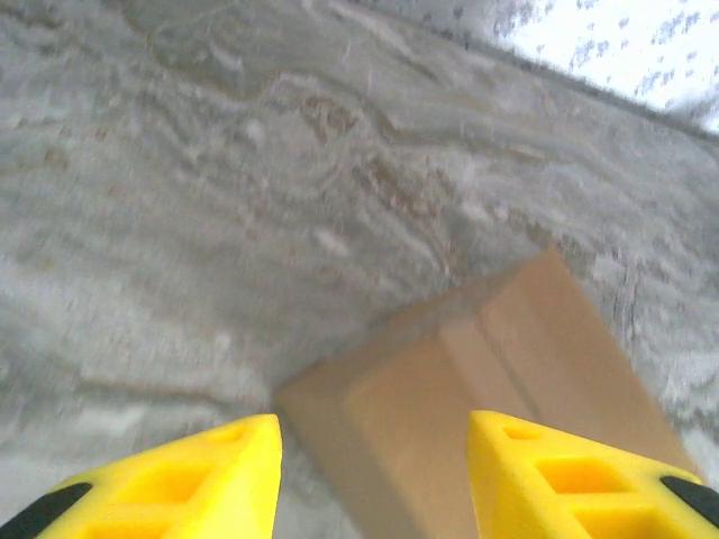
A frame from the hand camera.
Input: Which of the two, the spot at (1, 194) or the spot at (365, 210), is further from the camera?
Output: The spot at (365, 210).
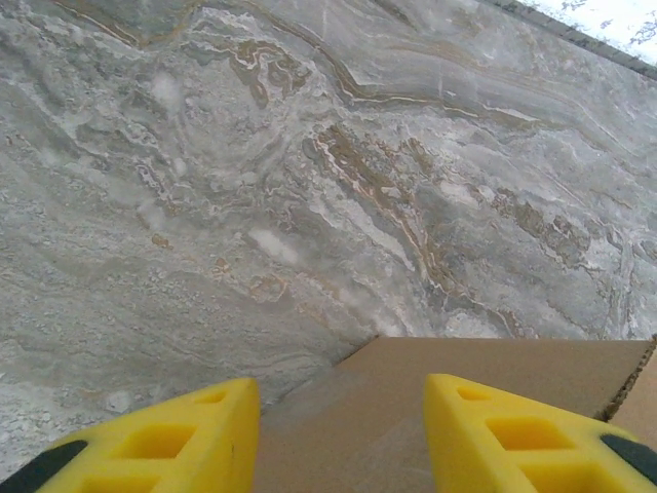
Input: Which of the two, the spot at (306, 16) or the spot at (193, 293), is further from the camera?
Output: The spot at (306, 16).
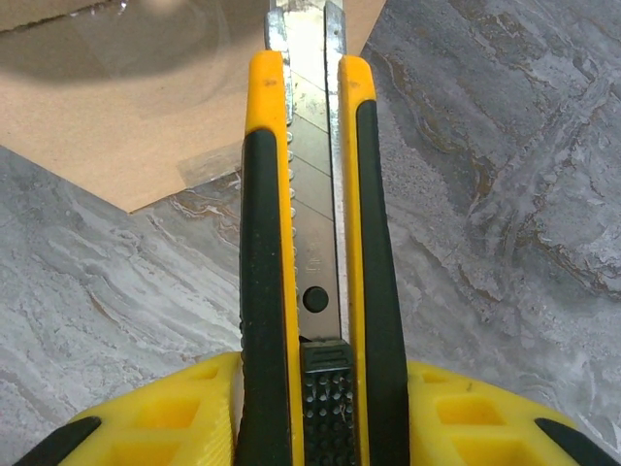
Input: Which of the two, the spot at (144, 395) or the spot at (506, 250), is further from the camera?
Output: The spot at (506, 250).
